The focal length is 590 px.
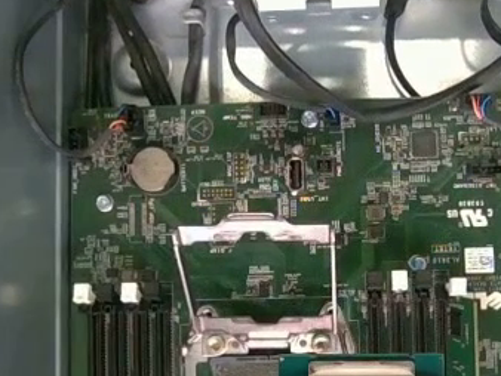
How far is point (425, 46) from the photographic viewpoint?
277 mm

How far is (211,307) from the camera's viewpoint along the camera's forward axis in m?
0.265

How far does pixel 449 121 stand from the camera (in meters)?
0.258

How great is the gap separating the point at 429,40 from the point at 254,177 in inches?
4.21

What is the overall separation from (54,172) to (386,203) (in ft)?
0.486

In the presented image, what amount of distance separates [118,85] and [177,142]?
0.050 meters

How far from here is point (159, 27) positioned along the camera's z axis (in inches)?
11.89

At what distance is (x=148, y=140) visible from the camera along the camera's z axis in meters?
0.278

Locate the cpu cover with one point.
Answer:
(255, 233)

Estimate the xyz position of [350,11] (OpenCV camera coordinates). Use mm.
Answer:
(33, -58, 191)

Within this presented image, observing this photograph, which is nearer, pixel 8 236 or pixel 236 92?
pixel 8 236

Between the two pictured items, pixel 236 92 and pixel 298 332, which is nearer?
pixel 298 332

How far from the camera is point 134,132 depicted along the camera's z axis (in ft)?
0.913

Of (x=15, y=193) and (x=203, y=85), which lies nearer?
(x=15, y=193)

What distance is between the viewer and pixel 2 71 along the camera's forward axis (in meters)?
0.237

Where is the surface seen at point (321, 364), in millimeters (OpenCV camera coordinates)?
(19, 48, 158)

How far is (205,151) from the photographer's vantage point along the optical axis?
0.899 ft

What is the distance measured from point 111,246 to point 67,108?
66 mm
